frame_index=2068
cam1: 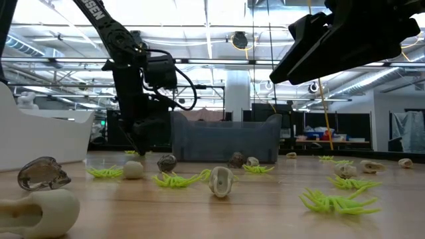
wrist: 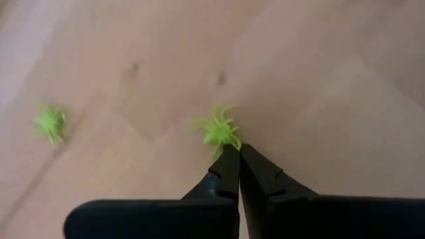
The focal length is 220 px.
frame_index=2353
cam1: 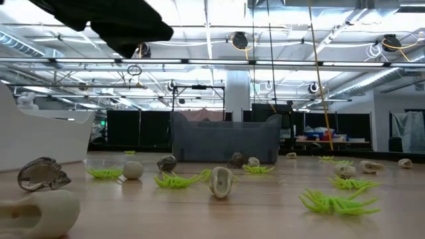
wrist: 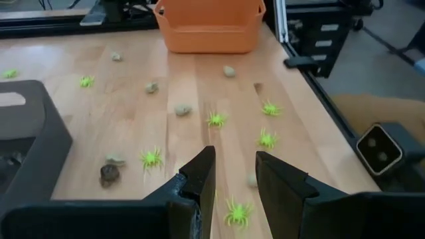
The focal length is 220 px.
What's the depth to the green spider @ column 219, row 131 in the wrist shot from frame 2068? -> 10.9 cm
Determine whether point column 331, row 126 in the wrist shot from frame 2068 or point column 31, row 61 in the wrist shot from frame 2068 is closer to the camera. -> point column 331, row 126 in the wrist shot from frame 2068
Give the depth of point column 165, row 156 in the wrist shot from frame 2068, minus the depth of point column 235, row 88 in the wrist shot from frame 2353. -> -23.9 cm
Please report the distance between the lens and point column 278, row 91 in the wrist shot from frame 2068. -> 10.3 cm
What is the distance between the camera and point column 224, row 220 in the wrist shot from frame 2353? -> 21.0 cm
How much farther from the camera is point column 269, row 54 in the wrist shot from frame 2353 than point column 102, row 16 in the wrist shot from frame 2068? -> 30.9 cm
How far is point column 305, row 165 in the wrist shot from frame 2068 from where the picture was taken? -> 10.1 cm
